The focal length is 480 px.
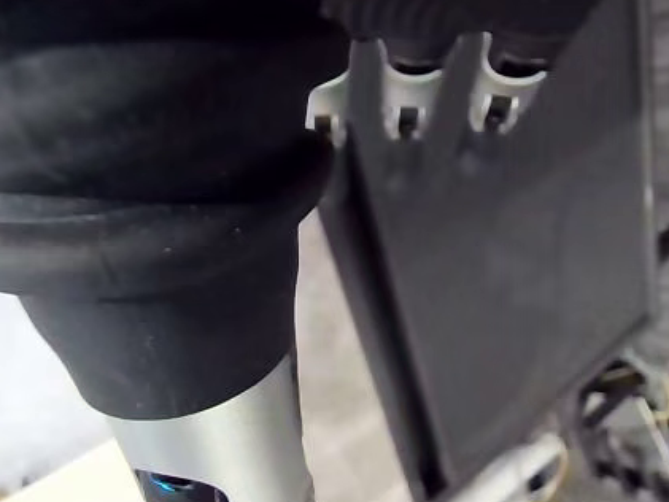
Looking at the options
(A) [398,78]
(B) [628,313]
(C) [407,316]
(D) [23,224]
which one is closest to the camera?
(D) [23,224]

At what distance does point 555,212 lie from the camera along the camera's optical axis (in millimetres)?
451

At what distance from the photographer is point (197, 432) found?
0.243 ft

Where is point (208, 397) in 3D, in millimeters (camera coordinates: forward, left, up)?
(72, 18, -22)

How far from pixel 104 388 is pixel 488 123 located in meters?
0.167

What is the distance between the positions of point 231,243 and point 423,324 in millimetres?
350

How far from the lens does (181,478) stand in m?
0.078

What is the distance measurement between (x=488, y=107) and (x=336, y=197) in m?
0.168

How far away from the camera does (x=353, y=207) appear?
338 mm

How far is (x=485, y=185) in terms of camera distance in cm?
39.7

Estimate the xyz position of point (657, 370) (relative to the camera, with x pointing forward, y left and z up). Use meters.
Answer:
(0.847, -0.599, -0.222)

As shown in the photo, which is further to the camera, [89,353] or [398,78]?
[398,78]

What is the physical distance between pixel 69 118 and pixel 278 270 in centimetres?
3.4

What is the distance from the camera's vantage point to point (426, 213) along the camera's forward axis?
1.220 feet

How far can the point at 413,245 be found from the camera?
1.220 ft

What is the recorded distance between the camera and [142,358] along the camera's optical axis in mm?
67

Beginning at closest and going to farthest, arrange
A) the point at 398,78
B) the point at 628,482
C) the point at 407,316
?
the point at 398,78
the point at 407,316
the point at 628,482

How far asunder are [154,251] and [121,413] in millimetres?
31

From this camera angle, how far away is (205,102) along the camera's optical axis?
0.050m

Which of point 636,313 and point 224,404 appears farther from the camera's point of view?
point 636,313

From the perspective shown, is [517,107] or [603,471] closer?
[517,107]

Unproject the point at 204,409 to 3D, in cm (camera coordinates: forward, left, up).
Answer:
(7.3, 1.9, -2.3)

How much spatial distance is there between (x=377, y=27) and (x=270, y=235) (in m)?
0.037
